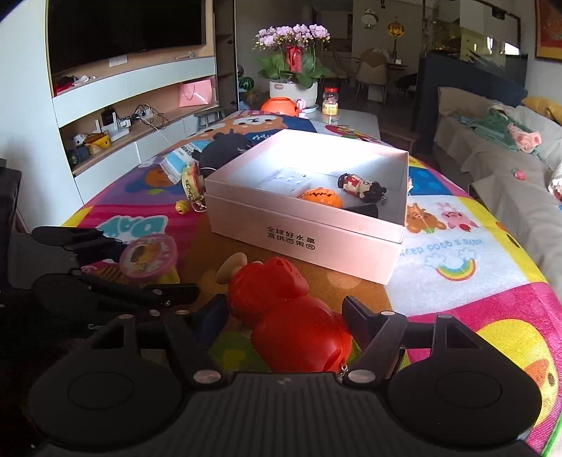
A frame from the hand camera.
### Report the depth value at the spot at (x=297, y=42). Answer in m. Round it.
1.03 metres

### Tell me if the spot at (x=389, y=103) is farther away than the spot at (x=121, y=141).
Yes

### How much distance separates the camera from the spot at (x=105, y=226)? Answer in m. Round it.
0.30 metres

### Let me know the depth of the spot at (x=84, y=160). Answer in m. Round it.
1.31 metres

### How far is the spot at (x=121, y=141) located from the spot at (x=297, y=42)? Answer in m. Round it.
1.38 metres

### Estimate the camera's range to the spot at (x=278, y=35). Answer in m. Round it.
0.99 metres

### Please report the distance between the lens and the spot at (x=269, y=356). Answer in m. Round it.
0.10 metres

